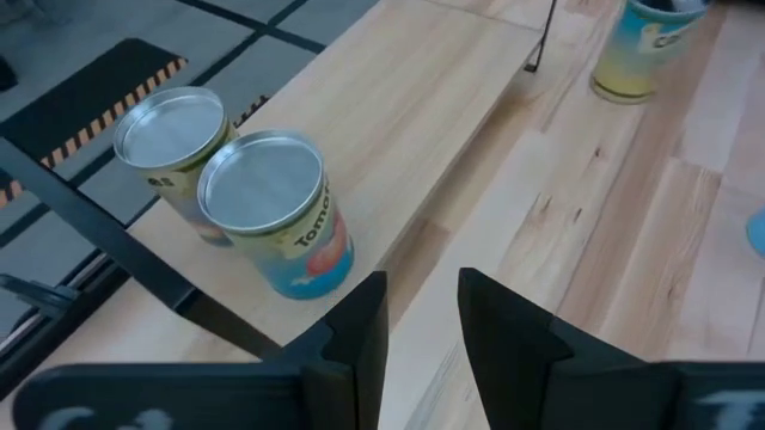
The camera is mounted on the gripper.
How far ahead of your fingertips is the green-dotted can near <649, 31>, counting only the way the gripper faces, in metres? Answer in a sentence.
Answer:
The approach-axis offset between the TCP and the green-dotted can near <649, 31> is 0.291 m.
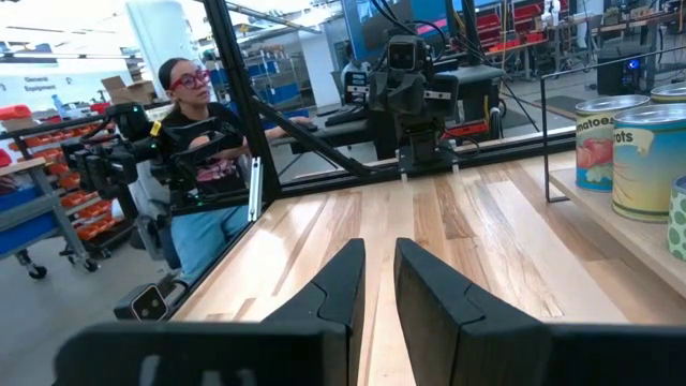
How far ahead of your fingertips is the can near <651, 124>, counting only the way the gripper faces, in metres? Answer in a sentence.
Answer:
The approach-axis offset between the TCP and the can near <651, 124> is 0.212 m.
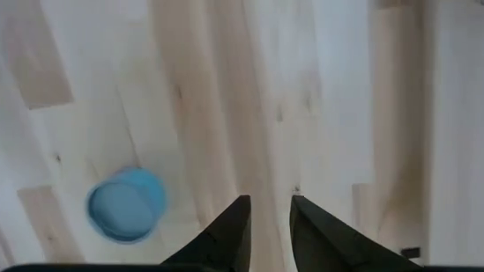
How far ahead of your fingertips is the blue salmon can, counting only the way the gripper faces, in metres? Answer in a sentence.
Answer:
The approach-axis offset between the TCP and the blue salmon can is 0.133 m.
